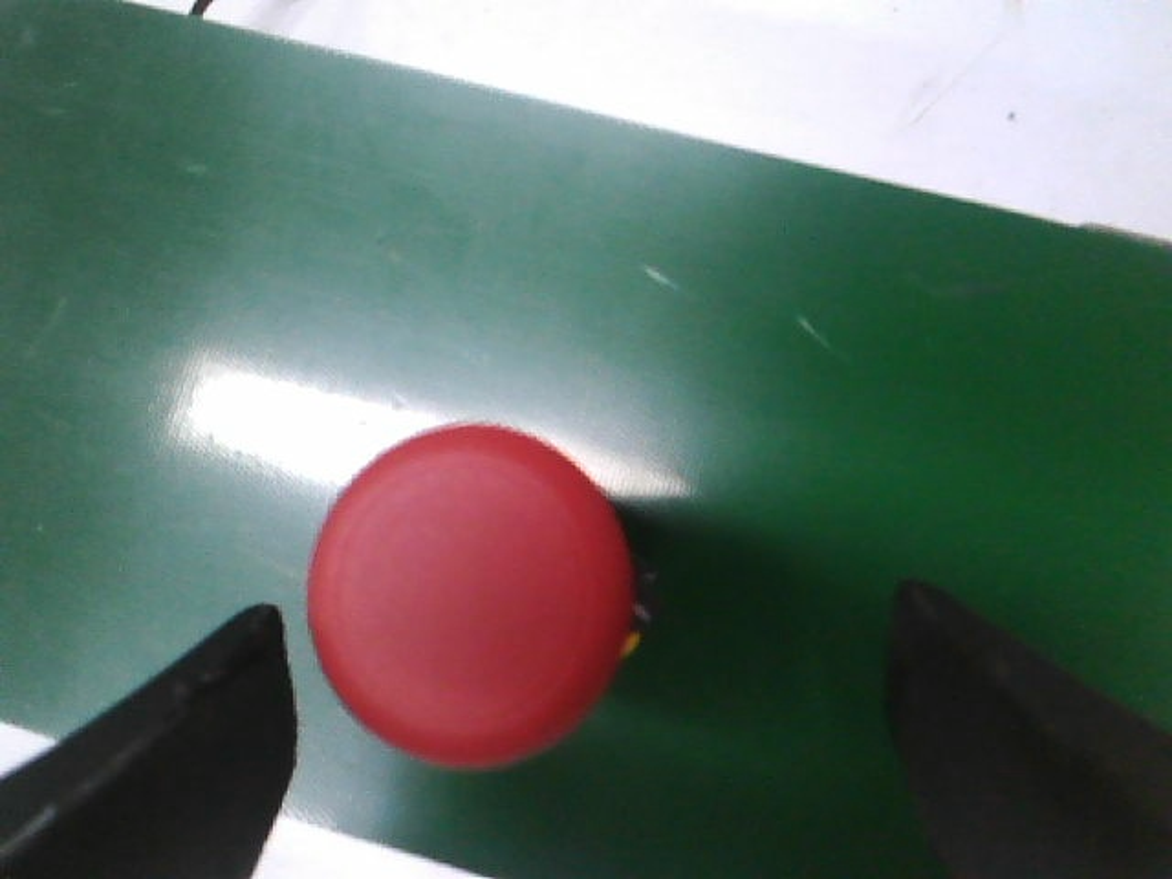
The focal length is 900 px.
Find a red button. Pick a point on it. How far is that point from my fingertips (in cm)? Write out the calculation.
Where the fingertips would meet: pixel (603, 666), depth ~ 11.7 cm
Red button: pixel (469, 572), depth ~ 9.3 cm
Forward = object depth - fingertip depth = 9.3 - 11.7 = -2.4 cm
Right of the fingertips ~ -1.4 cm
Down from the fingertips ~ -1.6 cm
Distance = sqrt(forward**2 + right**2 + down**2) = sqrt((-2.4)**2 + (-1.4)**2 + (-1.6)**2) = 3.2 cm
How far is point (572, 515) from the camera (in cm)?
9.4
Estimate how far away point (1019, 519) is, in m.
0.173
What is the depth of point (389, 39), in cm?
27.1
